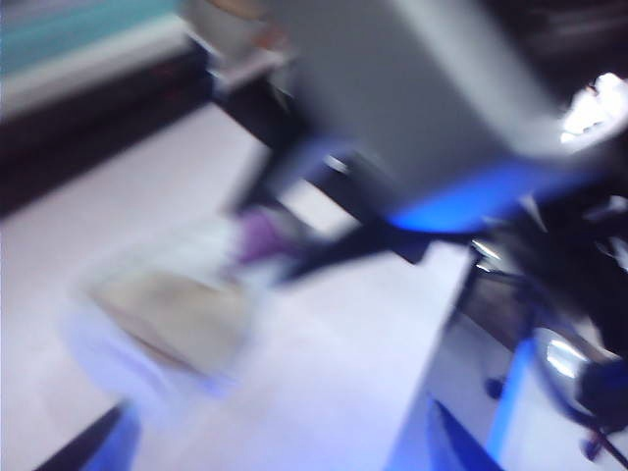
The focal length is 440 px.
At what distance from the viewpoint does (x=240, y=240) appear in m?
0.144

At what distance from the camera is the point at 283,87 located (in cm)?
47.1

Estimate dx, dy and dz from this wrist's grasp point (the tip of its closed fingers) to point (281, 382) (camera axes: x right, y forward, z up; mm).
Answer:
(-21, 232, -69)

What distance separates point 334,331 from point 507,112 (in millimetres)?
327

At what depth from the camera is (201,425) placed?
0.289m

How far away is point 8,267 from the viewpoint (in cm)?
28.9

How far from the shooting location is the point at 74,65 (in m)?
0.312

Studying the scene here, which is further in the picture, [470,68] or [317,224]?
[317,224]

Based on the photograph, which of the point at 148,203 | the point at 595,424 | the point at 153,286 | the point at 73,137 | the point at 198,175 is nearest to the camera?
the point at 153,286

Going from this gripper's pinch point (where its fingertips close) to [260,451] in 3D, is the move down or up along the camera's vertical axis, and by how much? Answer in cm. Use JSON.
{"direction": "down", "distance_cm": 10.4}

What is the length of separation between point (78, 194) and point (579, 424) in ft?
1.614

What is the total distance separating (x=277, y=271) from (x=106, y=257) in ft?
0.730

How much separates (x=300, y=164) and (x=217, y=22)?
347 mm

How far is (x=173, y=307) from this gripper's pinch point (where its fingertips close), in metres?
0.052

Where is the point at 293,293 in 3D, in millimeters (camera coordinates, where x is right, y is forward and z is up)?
(-24, 371, -48)

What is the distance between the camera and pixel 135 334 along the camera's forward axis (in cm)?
12.9

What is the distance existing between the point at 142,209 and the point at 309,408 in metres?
0.200

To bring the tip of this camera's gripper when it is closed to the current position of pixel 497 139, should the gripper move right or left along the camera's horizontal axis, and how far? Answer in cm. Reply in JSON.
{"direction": "right", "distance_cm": 3.1}

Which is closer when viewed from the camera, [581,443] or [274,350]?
[274,350]

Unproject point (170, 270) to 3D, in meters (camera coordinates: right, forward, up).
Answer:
(-0.045, 0.131, -0.010)

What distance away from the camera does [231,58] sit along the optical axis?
1.526ft

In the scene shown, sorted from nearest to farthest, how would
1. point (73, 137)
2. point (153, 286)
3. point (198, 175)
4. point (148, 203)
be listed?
point (153, 286), point (73, 137), point (148, 203), point (198, 175)

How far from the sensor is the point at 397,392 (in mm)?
363

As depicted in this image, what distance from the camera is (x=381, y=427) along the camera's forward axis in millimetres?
341

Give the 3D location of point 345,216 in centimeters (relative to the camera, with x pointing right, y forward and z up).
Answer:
(2.4, 44.5, 2.0)

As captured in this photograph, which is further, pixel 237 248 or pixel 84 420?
pixel 84 420

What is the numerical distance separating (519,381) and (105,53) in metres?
0.459
